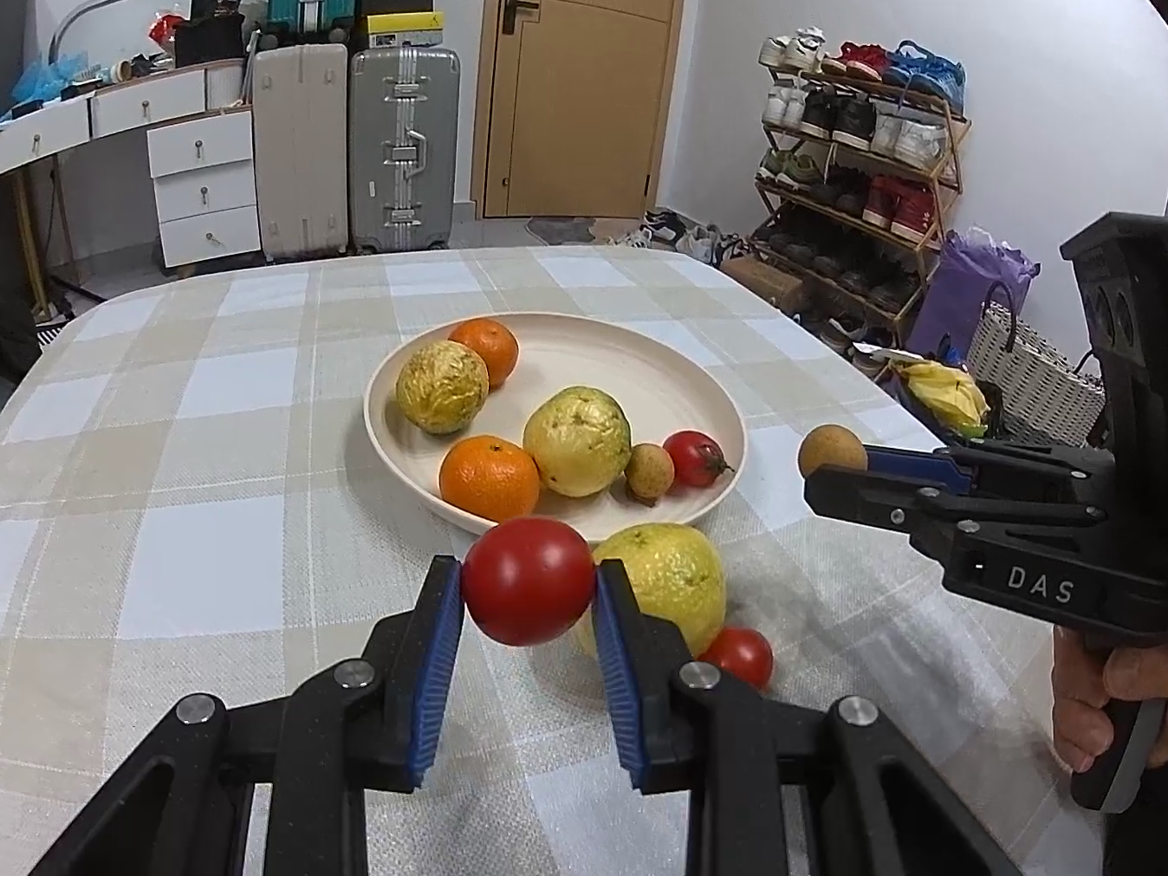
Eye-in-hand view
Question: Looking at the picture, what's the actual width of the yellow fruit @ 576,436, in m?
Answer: 0.050 meters.

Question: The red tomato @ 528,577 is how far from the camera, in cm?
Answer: 11.4 centimeters.

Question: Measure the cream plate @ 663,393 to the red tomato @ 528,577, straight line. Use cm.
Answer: 27.4 centimeters.

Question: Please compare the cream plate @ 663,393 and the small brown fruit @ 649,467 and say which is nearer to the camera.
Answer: The small brown fruit.

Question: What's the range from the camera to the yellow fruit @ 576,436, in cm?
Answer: 25.2 centimeters.

